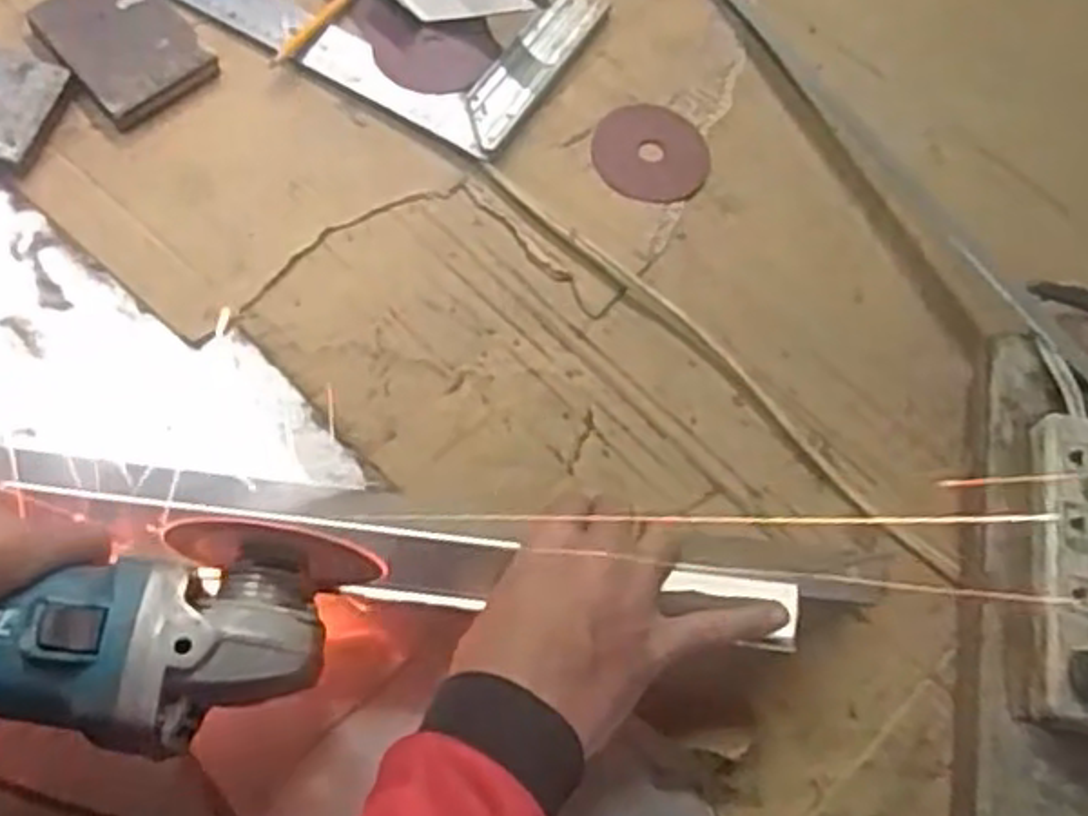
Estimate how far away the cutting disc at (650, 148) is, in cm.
66.8
